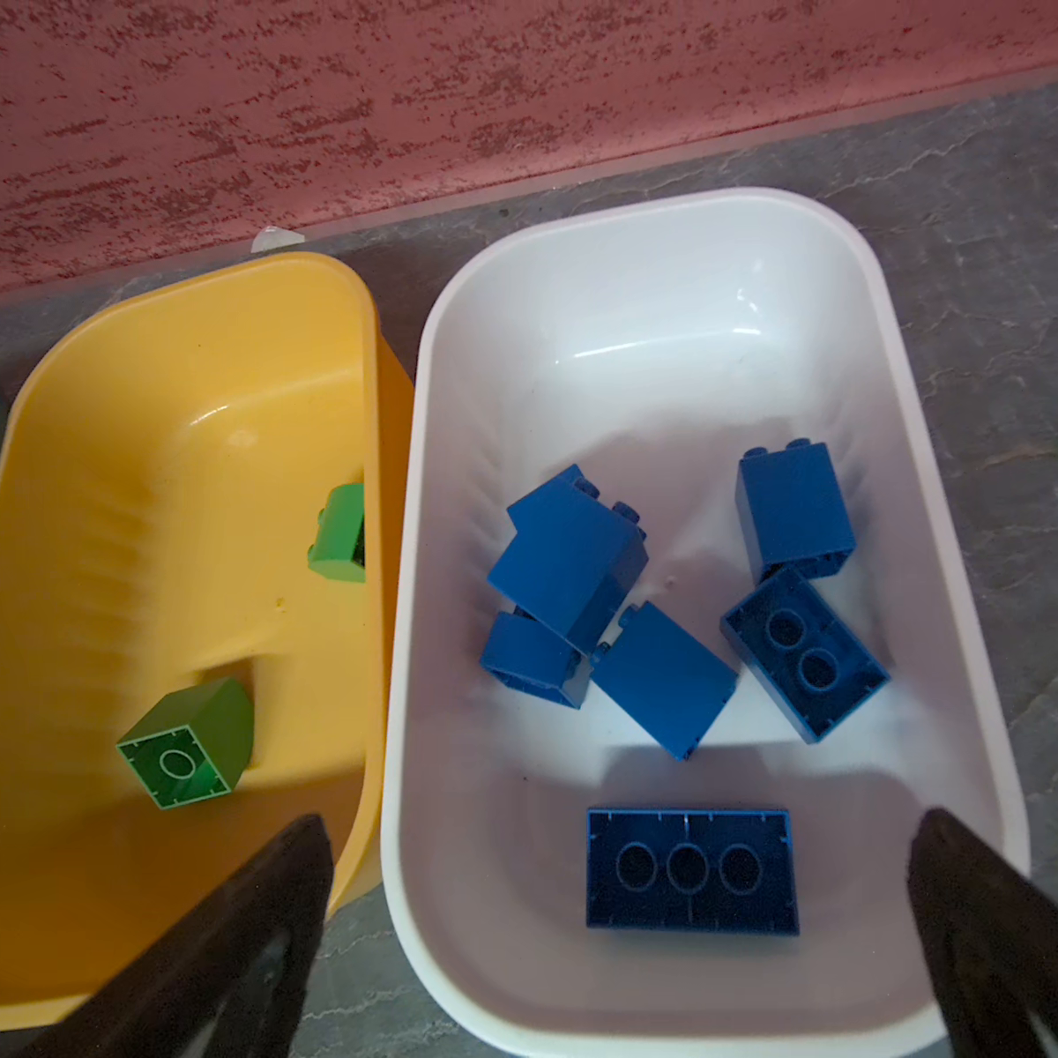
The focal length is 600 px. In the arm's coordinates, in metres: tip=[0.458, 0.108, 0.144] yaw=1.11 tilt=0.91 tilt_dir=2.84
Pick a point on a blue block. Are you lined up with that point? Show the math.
Blue block: pixel (695, 872)
Going straight down, the gripper lands at: (673, 825)
Error right in the image ≈ 0.006 m
Error up in the image ≈ -0.013 m
Image right, in the arm's axes = (cos(yaw), sin(yaw)) = (cos(1.11), sin(1.11)) = (0.445, 0.896)
Image up, in the arm's axes = (-sin(yaw), cos(yaw)) = (-0.896, 0.445)
Move = error right · image right + error up · image up = 0.006 · (0.445, 0.896) + (-0.013) · (-0.896, 0.445) = (0.014, 0.000) m
Target = tip + move = (0.458, 0.108) + (0.014, 0.000) = (0.472, 0.108) m
Distance to move = √(0.014² + 0.000²) = 0.014 m
Lined up (within 0.02 m)? 0.014 < 0.02, so yes
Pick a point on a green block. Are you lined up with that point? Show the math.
Green block: pixel (183, 747)
Going straight down, the gripper lands at: (673, 825)
Error right in the image ≈ -0.182 m
Error up in the image ≈ 0.026 m
Image right, in the arm's axes = (cos(yaw), sin(yaw)) = (cos(1.11), sin(1.11)) = (0.445, 0.896)
Image up, in the arm's axes = (-sin(yaw), cos(yaw)) = (-0.896, 0.445)
Move = error right · image right + error up · image up = -0.182 · (0.445, 0.896) + 0.026 · (-0.896, 0.445) = (-0.104, -0.152) m
Target = tip + move = (0.458, 0.108) + (-0.104, -0.152) = (0.354, -0.044) m
Distance to move = √((-0.104)² + (-0.152)²) = 0.184 m
Lined up (within 0.02 m)? 0.184 ≥ 0.02, so no
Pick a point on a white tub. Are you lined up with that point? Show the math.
White tub: pixel (659, 336)
Going straight down, the gripper lands at: (673, 825)
Error right in the image ≈ 0.004 m
Error up in the image ≈ 0.186 m
Image right, in the arm's axes = (cos(yaw), sin(yaw)) = (cos(1.11), sin(1.11)) = (0.445, 0.896)
Image up, in the arm's axes = (-sin(yaw), cos(yaw)) = (-0.896, 0.445)
Move = error right · image right + error up · image up = 0.004 · (0.445, 0.896) + 0.186 · (-0.896, 0.445) = (-0.165, 0.086) m
Target = tip + move = (0.458, 0.108) + (-0.165, 0.086) = (0.293, 0.194) m
Distance to move = √((-0.165)² + 0.086²) = 0.186 m
Lined up (within 0.02 m)? 0.186 ≥ 0.02, so no
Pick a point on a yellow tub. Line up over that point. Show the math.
Yellow tub: pixel (225, 398)
Going straight down, the gripper lands at: (673, 825)
Error right in the image ≈ -0.216 m
Error up in the image ≈ 0.182 m
Image right, in the arm's axes = (cos(yaw), sin(yaw)) = (cos(1.11), sin(1.11)) = (0.445, 0.896)
Image up, in the arm's axes = (-sin(yaw), cos(yaw)) = (-0.896, 0.445)
Move = error right · image right + error up · image up = -0.216 · (0.445, 0.896) + 0.182 · (-0.896, 0.445) = (-0.259, -0.113) m
Target = tip + move = (0.458, 0.108) + (-0.259, -0.113) = (0.199, -0.005) m
Distance to move = √((-0.259)² + (-0.113)²) = 0.283 m
Lined up already (within 0.02 m)? 0.283 ≥ 0.02, so no
